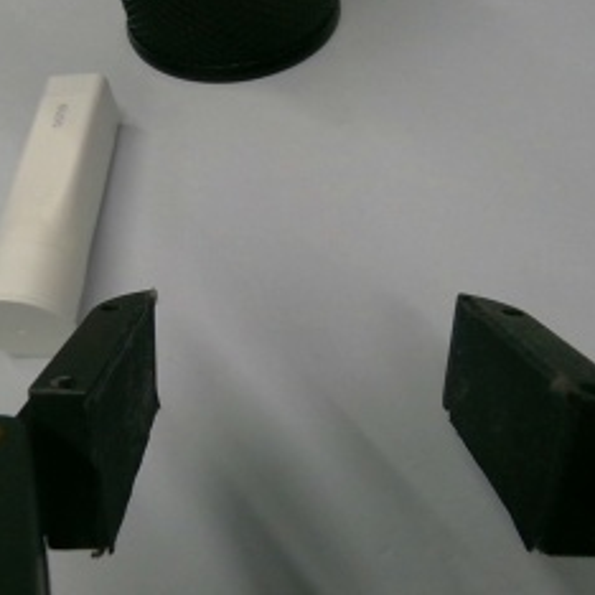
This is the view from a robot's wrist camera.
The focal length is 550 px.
A grasp on the tube requires a jaw opening of about 1 inch.
The estimated depth of the tube from the camera is 6 inches.
